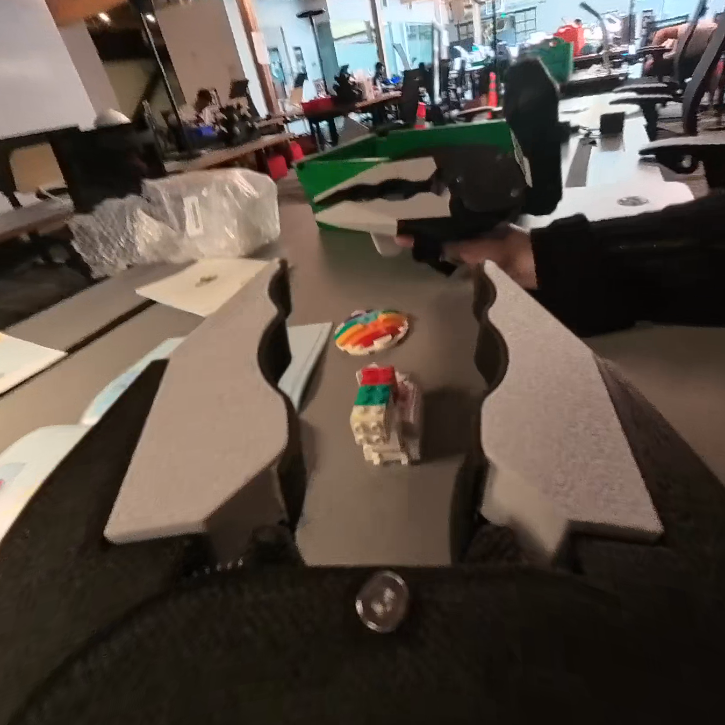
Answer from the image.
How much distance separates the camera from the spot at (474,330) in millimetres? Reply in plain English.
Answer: Somewhere near 348 millimeters.
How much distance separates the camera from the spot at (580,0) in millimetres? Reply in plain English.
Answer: Somewhere near 3985 millimeters.
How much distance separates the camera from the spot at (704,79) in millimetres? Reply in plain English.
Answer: Somewhere near 1607 millimeters.
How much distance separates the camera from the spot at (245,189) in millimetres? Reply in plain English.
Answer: Somewhere near 569 millimeters.
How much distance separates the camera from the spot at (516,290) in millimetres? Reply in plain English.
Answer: Somewhere near 112 millimeters.
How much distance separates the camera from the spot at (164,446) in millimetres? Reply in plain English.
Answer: Somewhere near 77 millimeters.
